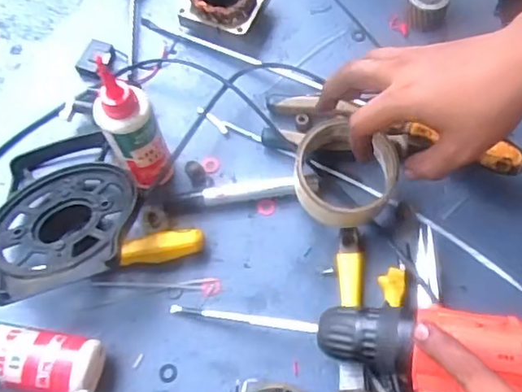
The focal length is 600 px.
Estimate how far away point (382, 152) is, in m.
0.501
